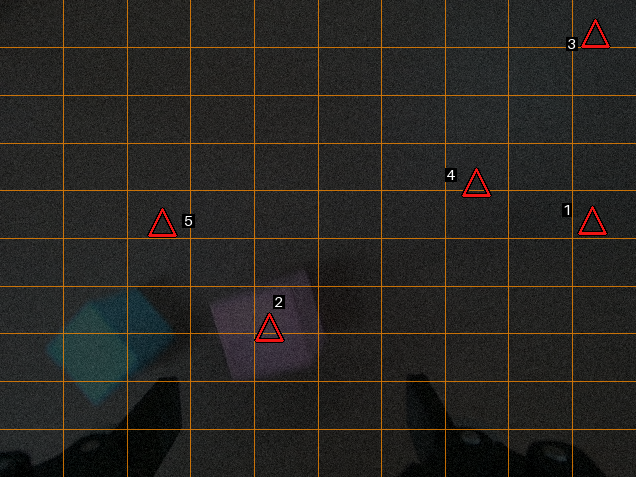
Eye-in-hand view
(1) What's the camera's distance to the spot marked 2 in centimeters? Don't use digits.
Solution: twenty-seven centimetres
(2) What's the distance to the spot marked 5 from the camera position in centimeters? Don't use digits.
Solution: thirty-five centimetres
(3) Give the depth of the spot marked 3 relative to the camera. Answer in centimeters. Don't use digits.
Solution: twenty-seven centimetres
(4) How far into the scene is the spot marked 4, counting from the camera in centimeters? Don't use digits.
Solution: thirty centimetres
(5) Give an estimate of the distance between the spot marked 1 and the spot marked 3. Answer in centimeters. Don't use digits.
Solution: thirteen centimetres
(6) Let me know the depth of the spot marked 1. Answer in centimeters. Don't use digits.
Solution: twenty-nine centimetres
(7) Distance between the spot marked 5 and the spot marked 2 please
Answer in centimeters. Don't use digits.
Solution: fifteen centimetres
